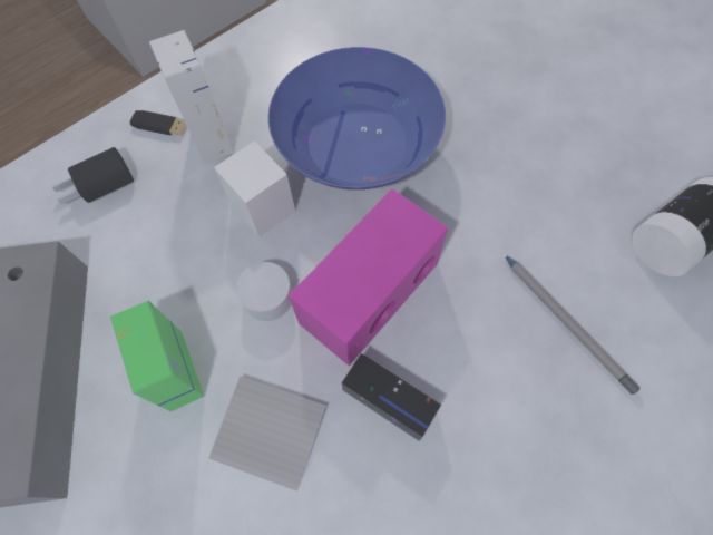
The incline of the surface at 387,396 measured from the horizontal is 0°.
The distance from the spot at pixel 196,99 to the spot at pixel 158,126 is 8.3cm.
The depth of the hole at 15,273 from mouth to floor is 0.8cm.
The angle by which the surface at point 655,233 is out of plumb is 0°.
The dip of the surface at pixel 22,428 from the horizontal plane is 0°.
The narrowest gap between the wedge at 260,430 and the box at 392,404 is 1.5cm.
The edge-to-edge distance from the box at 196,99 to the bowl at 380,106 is 3.4cm.
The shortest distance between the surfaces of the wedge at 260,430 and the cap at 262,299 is 4.1cm.
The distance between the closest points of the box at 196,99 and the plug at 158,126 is 0.5cm.
